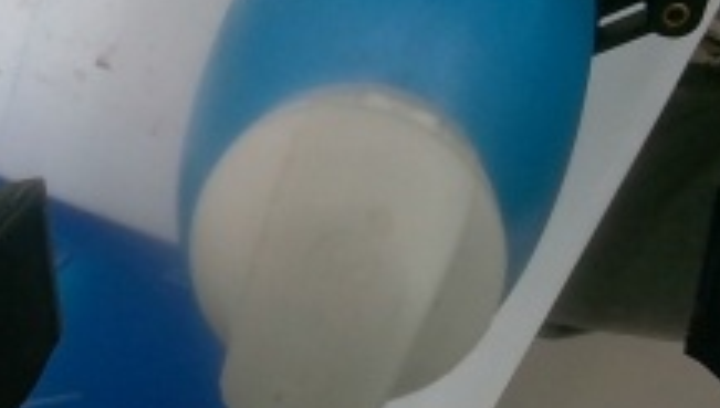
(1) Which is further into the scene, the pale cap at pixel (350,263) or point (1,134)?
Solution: point (1,134)
